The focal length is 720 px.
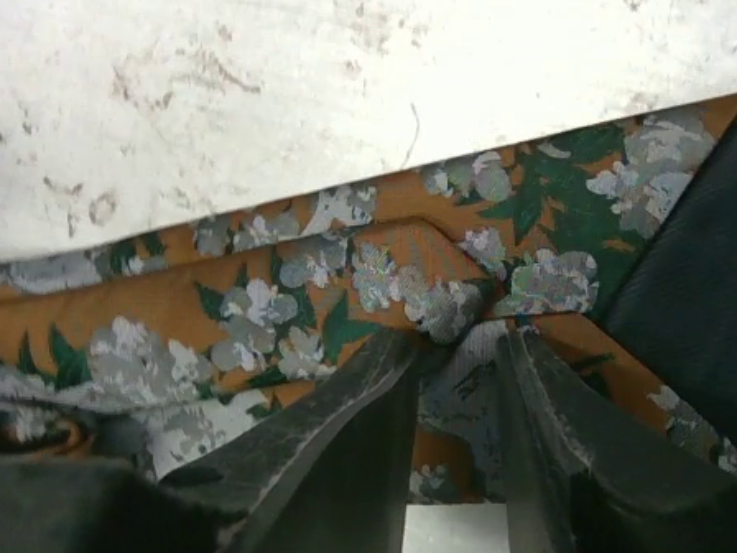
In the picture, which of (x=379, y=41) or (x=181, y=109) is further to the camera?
(x=181, y=109)

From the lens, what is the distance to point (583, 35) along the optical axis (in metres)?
0.142

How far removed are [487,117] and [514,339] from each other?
50mm

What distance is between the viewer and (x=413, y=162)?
159 millimetres

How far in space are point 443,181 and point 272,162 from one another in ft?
0.145

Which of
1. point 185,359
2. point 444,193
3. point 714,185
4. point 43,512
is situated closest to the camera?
point 43,512

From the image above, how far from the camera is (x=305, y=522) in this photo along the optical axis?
0.204 ft

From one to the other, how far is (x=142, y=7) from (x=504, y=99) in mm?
96

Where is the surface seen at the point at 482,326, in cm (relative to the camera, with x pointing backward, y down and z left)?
(-14.8, 1.0, -2.4)

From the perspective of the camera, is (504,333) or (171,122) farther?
(171,122)

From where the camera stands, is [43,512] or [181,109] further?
[181,109]

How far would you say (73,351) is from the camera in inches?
7.19

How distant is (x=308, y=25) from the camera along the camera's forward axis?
0.545 ft

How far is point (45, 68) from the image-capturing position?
0.197m

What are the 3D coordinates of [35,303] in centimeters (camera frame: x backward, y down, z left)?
(-18.9, 0.7, 8.1)

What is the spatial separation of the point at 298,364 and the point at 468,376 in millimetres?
38

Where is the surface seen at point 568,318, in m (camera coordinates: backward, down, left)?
(-0.141, 0.009, -0.041)

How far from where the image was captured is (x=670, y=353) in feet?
0.439

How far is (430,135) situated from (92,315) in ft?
0.301

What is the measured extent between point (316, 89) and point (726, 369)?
10.7 cm

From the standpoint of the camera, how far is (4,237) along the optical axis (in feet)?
0.678

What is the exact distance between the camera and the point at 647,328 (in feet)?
0.444

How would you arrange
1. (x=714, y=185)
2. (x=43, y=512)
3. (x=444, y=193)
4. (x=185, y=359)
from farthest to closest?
(x=185, y=359), (x=444, y=193), (x=714, y=185), (x=43, y=512)
